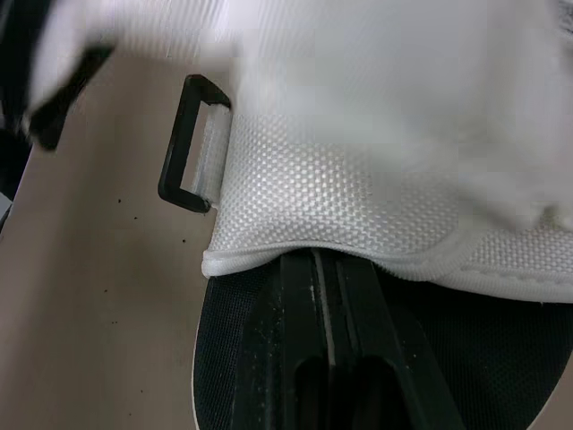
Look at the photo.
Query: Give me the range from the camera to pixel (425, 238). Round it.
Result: About 7 cm.
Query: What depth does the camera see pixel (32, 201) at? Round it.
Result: About 15 cm.
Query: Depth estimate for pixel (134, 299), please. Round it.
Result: About 12 cm.
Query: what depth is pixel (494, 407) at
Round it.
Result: About 8 cm.
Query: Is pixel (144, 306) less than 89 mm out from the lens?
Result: Nope.
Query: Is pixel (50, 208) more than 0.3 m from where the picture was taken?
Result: Nope.
